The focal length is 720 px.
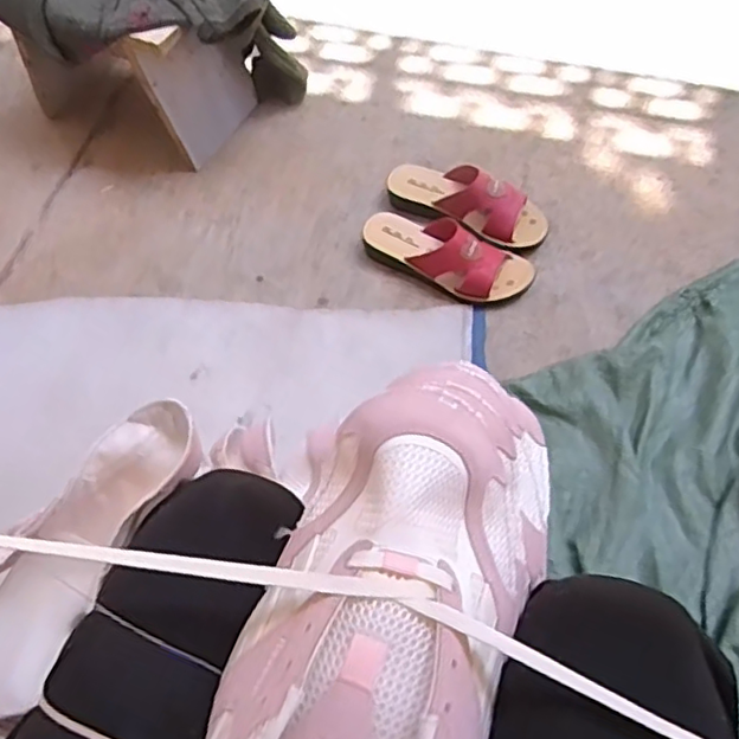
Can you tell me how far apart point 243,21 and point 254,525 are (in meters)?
0.764

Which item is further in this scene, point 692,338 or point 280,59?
point 280,59

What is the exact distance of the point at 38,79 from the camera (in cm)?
109.4

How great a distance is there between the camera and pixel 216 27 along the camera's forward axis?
903 mm

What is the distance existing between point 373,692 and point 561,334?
2.279 ft

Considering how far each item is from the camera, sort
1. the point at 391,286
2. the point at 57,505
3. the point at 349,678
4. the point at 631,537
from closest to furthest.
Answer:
the point at 349,678
the point at 57,505
the point at 631,537
the point at 391,286

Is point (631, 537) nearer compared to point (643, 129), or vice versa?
point (631, 537)

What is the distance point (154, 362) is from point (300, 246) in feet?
0.849

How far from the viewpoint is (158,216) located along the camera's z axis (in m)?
1.035

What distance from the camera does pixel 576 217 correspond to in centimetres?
102.2

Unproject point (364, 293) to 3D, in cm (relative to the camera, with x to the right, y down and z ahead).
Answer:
(-0.7, -10.2, 96.0)

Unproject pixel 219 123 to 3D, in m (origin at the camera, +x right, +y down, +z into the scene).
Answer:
(-0.228, -0.375, 1.092)

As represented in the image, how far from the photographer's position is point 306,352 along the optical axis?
0.908 meters

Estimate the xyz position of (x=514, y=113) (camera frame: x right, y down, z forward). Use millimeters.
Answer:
(228, -402, 1123)

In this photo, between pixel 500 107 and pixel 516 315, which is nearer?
pixel 516 315

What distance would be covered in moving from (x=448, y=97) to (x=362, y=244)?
1.080 feet

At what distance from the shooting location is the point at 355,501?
35.8cm

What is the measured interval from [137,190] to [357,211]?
33.0 cm

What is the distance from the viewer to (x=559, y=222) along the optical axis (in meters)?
1.019

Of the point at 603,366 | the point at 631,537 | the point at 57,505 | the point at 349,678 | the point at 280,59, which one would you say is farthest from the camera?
the point at 280,59

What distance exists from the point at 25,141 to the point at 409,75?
62.3cm

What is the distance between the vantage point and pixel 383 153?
3.586ft

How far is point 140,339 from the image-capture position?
93.5 centimetres
